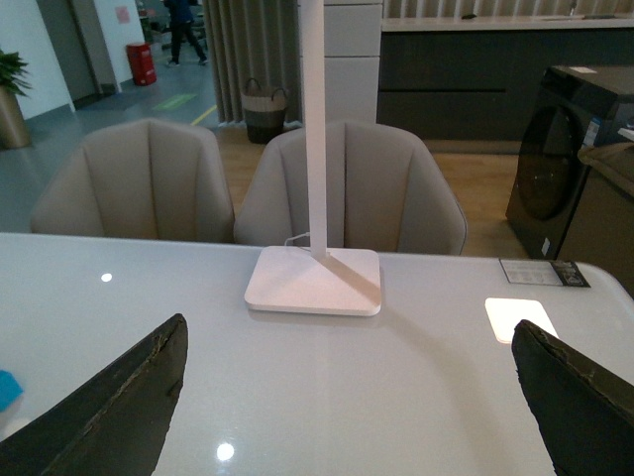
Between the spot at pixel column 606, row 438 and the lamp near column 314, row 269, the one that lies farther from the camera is the lamp near column 314, row 269.
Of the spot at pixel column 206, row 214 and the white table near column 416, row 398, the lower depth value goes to the white table near column 416, row 398.
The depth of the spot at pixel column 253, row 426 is 47.5cm.
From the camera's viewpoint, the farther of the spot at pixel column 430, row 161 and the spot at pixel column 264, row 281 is the spot at pixel column 430, row 161.
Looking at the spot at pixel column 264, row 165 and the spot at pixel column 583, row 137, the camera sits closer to the spot at pixel column 264, row 165.
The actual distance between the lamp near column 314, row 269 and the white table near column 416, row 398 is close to 28.3cm.
